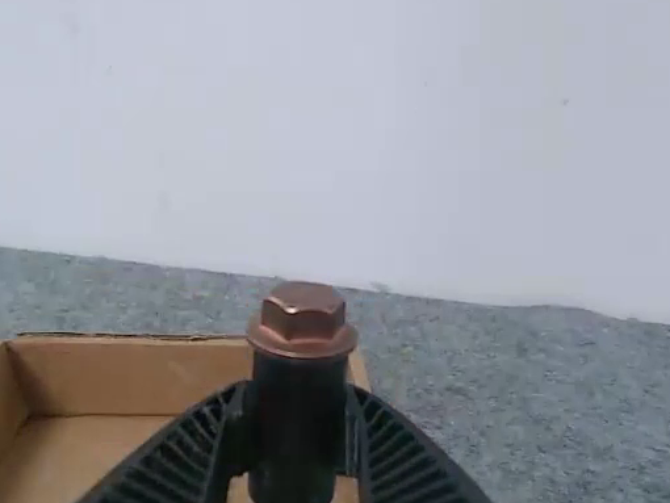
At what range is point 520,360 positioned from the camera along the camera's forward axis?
0.329 m

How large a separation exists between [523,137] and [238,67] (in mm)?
174

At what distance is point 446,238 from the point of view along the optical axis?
386 millimetres

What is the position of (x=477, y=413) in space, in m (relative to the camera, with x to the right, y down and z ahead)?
(0.069, 0.078, 0.286)

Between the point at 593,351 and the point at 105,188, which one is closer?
the point at 593,351

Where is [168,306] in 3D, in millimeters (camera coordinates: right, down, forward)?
(-103, 34, 364)

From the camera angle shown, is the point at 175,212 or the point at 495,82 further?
the point at 175,212

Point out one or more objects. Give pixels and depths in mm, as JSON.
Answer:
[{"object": "sleeved bolt", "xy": [297, 380], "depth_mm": 107}]

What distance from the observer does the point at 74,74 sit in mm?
372

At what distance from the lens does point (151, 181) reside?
0.395 m

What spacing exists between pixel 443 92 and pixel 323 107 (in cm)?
7.1

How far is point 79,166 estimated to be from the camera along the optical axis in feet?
1.301

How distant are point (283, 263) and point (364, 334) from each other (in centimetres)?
9.2

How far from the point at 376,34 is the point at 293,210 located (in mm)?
119

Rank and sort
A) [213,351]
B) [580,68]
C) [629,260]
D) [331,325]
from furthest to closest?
[629,260] → [580,68] → [213,351] → [331,325]

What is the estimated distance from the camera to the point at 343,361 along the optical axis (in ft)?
0.368

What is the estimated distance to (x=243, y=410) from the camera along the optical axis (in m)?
0.113

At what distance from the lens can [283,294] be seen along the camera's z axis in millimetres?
111
